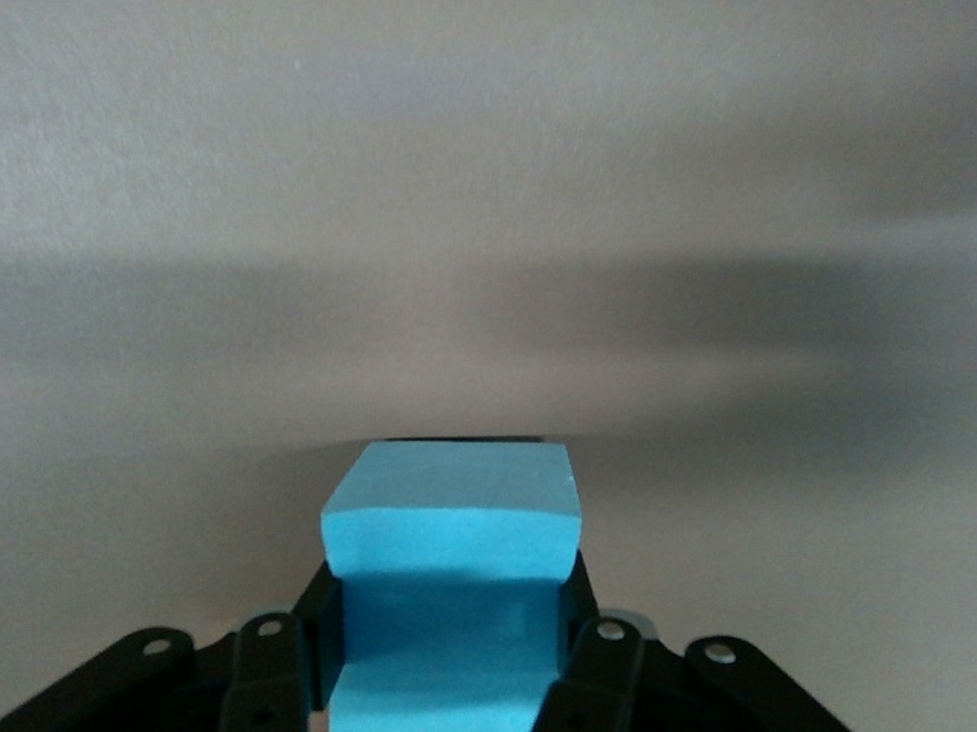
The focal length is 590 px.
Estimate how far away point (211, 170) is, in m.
0.167
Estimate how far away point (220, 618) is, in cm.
20.1
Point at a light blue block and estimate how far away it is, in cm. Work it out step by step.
Location: (452, 537)
Opposite edges: (344, 587), (557, 587)
Apparent span = 557 - 344 = 213 px
Physical span ~ 4.8 cm
Depth = focal length * physical span / apparent span = 590 * 4.8 / 213 = 13.3 cm
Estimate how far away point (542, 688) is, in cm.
13.6
